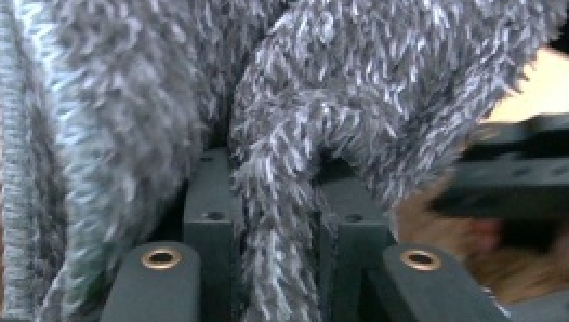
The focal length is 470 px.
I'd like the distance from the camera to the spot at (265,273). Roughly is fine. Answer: roughly 3 in
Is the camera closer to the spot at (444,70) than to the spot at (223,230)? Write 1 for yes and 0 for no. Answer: 0
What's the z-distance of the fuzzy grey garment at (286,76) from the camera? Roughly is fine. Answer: roughly 4 in
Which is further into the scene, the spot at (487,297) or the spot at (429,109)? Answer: the spot at (429,109)
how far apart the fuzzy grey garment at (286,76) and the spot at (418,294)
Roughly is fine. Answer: roughly 2 in
